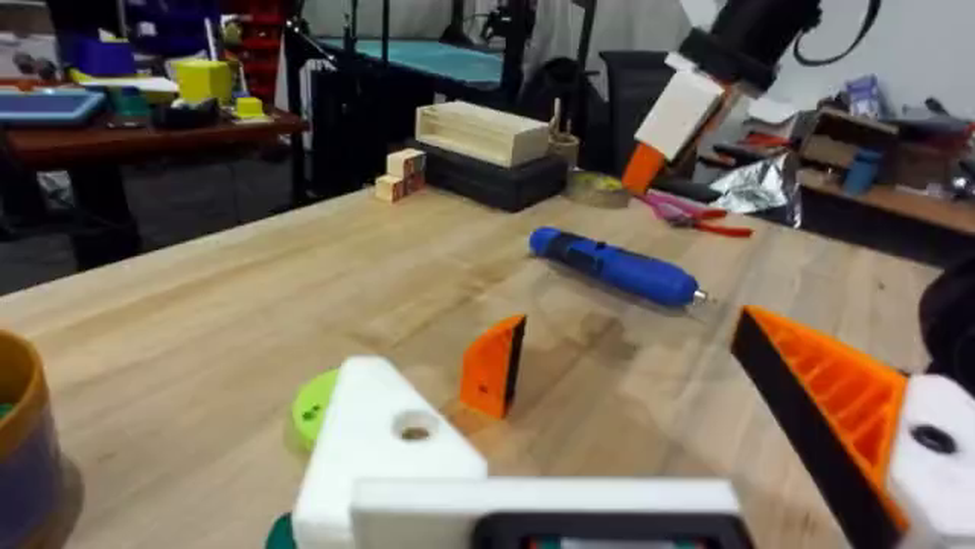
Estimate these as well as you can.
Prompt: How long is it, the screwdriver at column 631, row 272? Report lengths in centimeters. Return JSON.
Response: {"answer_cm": 21}

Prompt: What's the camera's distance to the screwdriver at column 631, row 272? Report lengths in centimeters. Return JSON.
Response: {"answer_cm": 62}

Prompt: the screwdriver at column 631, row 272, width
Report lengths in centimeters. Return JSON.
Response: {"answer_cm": 5}

